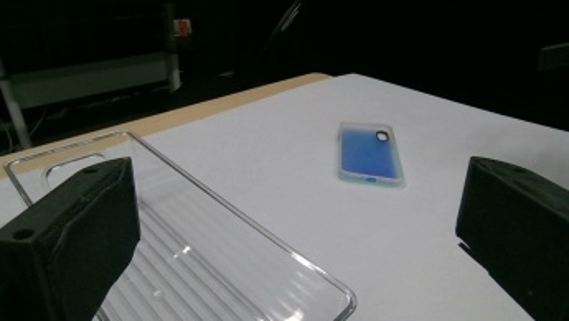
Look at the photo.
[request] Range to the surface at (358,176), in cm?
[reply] 41.2 cm or so.
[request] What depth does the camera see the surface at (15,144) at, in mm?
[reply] 1588 mm.
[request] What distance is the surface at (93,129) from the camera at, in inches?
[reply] About 71.4 in from the camera.
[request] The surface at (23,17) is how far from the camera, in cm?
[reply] Looks like 141.9 cm.
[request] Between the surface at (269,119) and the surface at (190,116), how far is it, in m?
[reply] 0.138 m or so.
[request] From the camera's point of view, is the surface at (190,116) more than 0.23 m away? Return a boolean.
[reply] True
